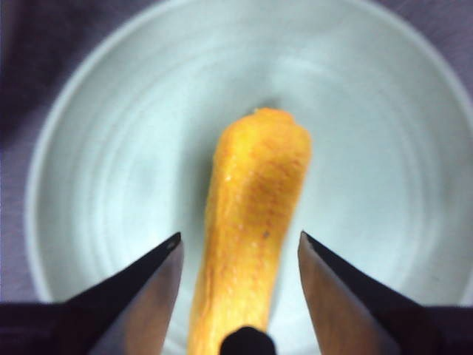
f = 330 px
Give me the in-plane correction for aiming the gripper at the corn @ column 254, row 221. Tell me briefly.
About 0.5 centimeters right and 0.7 centimeters up.

